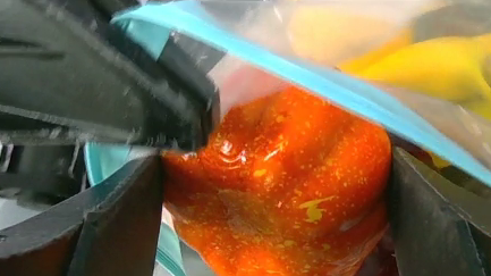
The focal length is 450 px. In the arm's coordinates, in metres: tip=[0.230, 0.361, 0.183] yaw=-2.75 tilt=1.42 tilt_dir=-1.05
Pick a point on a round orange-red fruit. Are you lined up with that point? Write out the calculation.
Round orange-red fruit: at (284, 192)
Going straight down, the gripper lands at: (277, 159)
Offset right in the picture ≈ 0.018 m
Offset up in the picture ≈ -0.019 m
Picture right, in the arm's axes = (cos(yaw), sin(yaw)) = (cos(-2.75), sin(-2.75)) = (-0.924, -0.382)
Picture up, in the arm's axes = (-sin(yaw), cos(yaw)) = (0.382, -0.924)
Move = offset right × picture right + offset up × picture up = 0.018 × (-0.924, -0.382) + (-0.019) × (0.382, -0.924) = (-0.024, 0.011) m
Target = tip + move = (0.230, 0.361) + (-0.024, 0.011) = (0.206, 0.372) m
Length of the move = √((-0.024)² + 0.011²) = 0.026 m
Lined up (within 0.02 m)? 0.026 ≥ 0.02, so no
